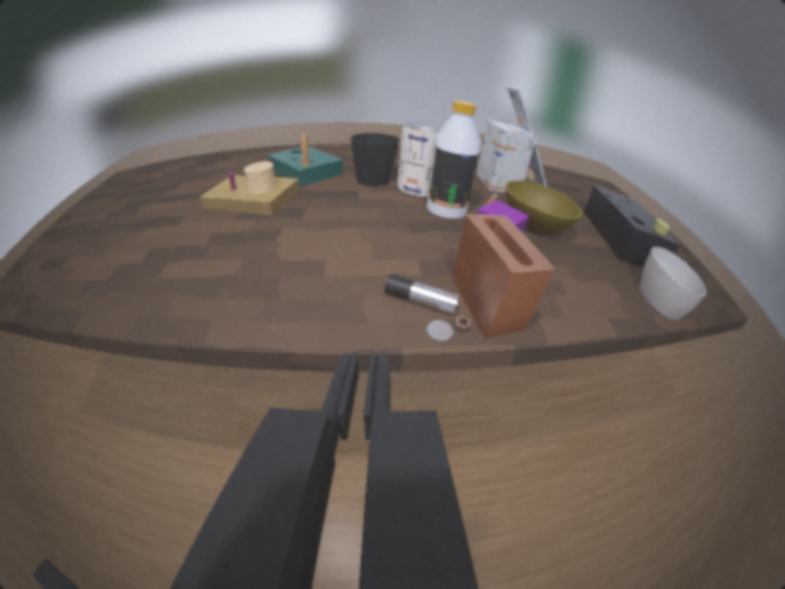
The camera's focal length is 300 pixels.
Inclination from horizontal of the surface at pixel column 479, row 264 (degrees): 90
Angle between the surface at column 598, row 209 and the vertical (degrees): 0
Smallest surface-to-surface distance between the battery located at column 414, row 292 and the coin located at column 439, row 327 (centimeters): 0.9
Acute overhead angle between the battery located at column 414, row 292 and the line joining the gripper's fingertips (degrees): 23
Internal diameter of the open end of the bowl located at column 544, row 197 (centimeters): 11.4
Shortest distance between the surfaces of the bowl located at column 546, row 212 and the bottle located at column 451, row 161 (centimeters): 4.9
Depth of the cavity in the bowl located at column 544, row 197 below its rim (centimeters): 3.9
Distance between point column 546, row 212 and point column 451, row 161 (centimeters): 13.8
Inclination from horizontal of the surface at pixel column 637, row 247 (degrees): 90
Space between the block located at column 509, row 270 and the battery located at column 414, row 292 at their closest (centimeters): 1.1
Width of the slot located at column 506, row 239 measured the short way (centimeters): 1.5
